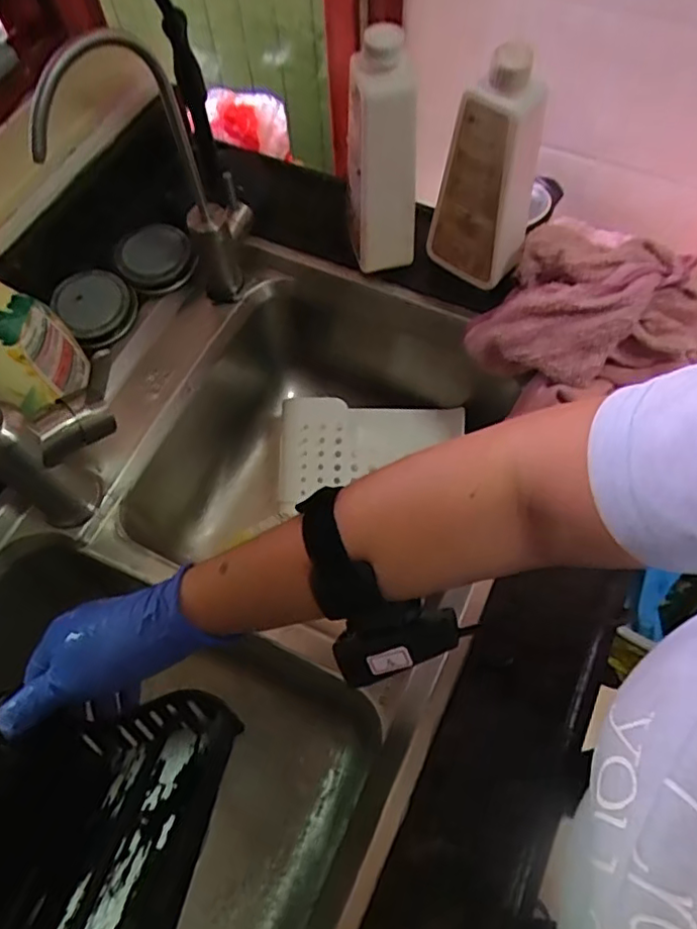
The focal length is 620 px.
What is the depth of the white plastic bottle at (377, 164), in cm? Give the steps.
Opposite edges: (382, 23), (379, 271)
Actual span ≈ 22.5 cm
Span in pixels = √((382 − 379)² + (271 − 23)²) = 248 px
Distance from the camera = focal length × actual span ÷ span in pixels = 620 × 22.5 ÷ 248 = 56.2 cm
